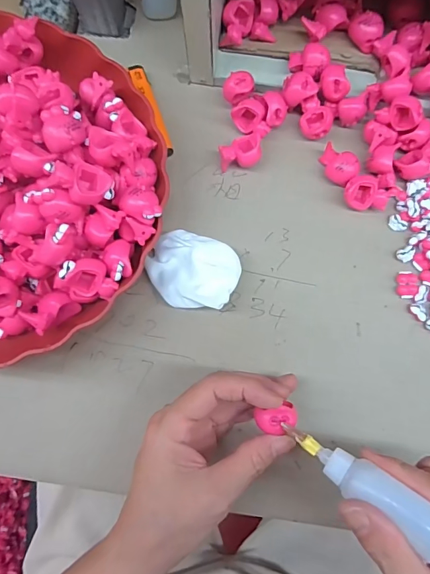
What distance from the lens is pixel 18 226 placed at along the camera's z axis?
268mm

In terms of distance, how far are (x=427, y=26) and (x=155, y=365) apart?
325 mm

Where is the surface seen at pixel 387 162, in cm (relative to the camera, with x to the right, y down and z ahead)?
(13.0, -9.4, 31.0)

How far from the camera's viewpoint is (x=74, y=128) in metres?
0.264

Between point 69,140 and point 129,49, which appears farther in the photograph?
point 129,49

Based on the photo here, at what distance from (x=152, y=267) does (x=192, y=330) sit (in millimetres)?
56

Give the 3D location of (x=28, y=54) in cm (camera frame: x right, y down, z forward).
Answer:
(-13.5, -16.8, 30.0)

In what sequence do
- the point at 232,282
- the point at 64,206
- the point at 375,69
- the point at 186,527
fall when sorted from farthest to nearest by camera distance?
1. the point at 375,69
2. the point at 232,282
3. the point at 64,206
4. the point at 186,527

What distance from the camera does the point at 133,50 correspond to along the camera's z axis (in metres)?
0.356

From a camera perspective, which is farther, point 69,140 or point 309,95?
point 309,95

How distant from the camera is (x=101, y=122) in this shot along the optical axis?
0.988 feet

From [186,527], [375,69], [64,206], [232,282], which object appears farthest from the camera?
[375,69]

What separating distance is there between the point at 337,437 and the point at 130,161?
0.238 metres

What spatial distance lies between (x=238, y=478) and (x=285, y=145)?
0.811 ft

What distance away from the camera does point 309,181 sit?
33.1cm

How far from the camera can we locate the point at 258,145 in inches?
12.46

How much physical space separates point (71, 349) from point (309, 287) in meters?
0.184

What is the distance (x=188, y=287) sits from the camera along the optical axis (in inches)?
11.72

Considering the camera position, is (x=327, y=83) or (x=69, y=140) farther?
(x=327, y=83)

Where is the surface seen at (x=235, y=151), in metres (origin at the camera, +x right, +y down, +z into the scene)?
(0.016, -0.104, 0.318)

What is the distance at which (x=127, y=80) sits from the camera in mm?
298

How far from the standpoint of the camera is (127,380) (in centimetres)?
30.7

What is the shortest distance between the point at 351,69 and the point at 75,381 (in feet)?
1.070
